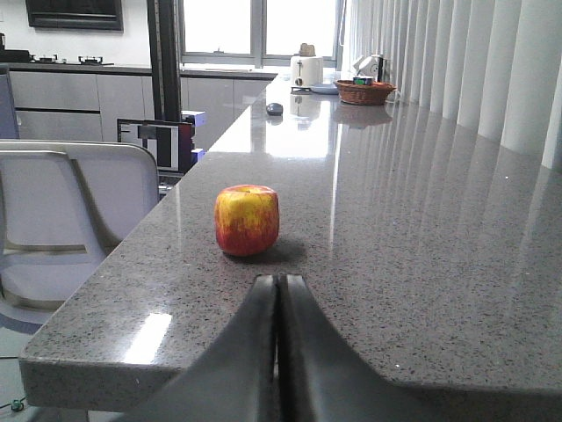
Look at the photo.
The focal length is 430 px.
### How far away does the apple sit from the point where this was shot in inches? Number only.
16.5

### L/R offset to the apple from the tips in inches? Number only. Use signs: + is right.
-1.1

